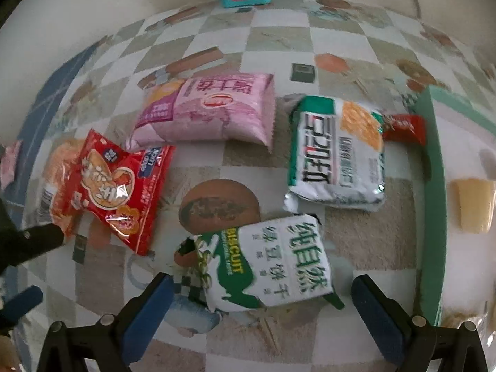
**Compared with the red packet at pixel (119, 189), is the pink packet at pixel (212, 109) further right or left in the photo?
A) right B) left**
A) right

**From the camera's view, to reach the green-and-white biscuit packet at pixel (275, 262), which way must the red packet at pixel (119, 189) travel horizontally?
A) right B) left**
A) right

**In the camera image, is the pink packet at pixel (212, 109) up or down from the green-and-white biscuit packet at pixel (275, 262)?
A) down B) up**
B) up

**From the red packet at pixel (119, 189), is the green-and-white biscuit packet at pixel (275, 262) down or up in the frame?
A) down B) up**
A) down

**Quick check: is the green-and-white biscuit packet at pixel (275, 262) less than 10 centimetres wide?
A) Yes B) No**
A) Yes

